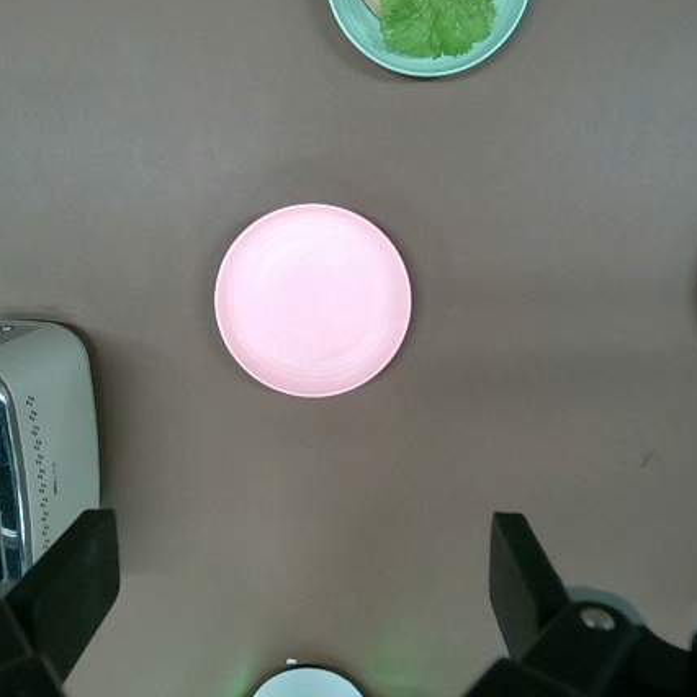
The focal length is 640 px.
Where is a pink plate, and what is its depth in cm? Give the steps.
Position in the image: (311, 287)
Endpoints: (215, 301), (409, 301)
Apparent size = 409 - 215 = 194 px
Real size ≈ 20.0 cm
Distance from the camera = focal length × real size / apparent size = 640 × 20.0 / 194 = 66.0 cm
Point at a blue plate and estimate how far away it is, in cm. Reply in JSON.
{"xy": [359, 22], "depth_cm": 60.9}
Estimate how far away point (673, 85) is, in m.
0.63
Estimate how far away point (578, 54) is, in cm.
62.8
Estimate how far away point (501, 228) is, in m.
0.66
